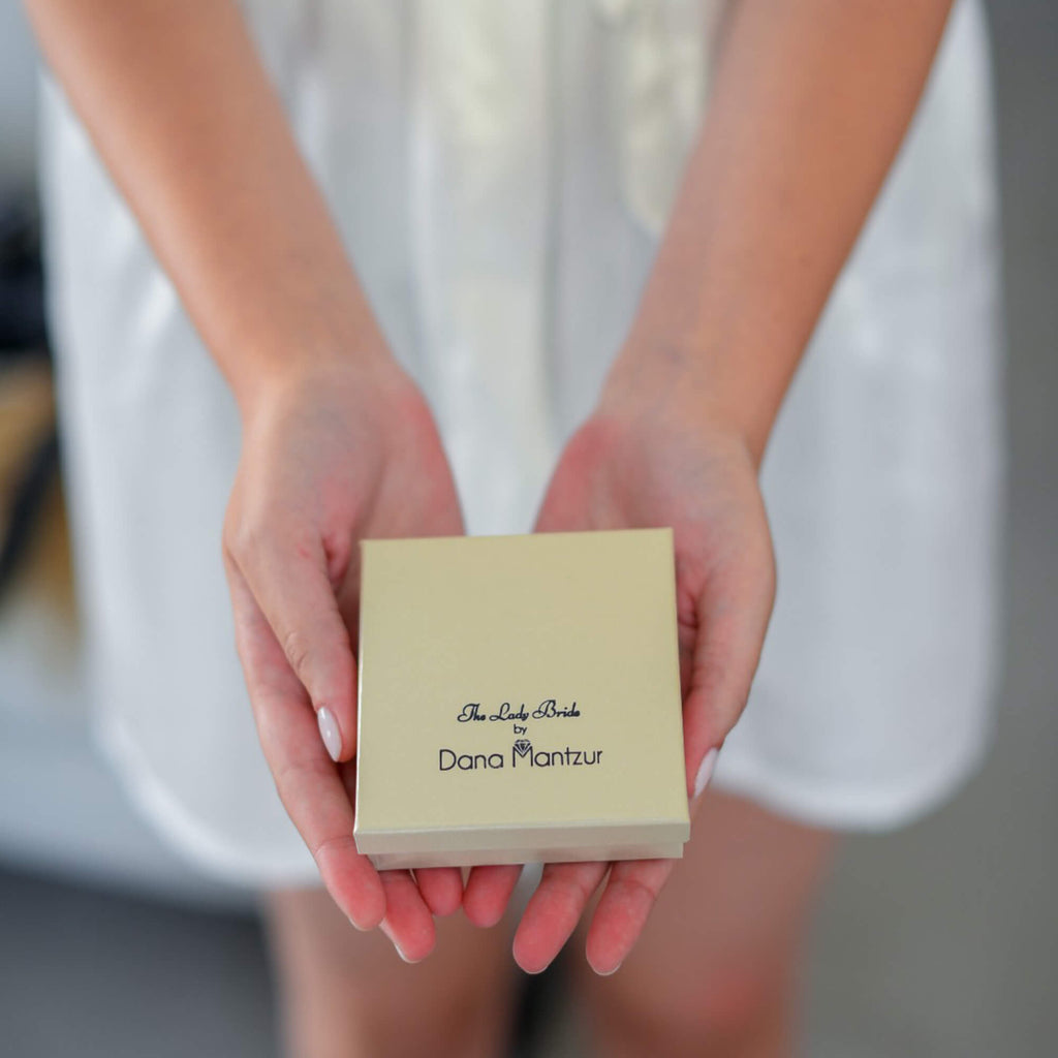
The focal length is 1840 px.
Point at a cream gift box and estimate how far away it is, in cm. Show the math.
Location: (520, 699)
Edge pixels: (469, 865), (570, 534)
Size in the image = √((570 - 469)² + (865 - 534)²) = 346 px
Actual size ≈ 9.2 cm
Distance = focal length × actual size / size in the image = 1840 × 9.2 / 346 = 48.9 cm
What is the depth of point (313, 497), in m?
0.50
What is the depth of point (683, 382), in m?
0.53
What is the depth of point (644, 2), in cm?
58.7
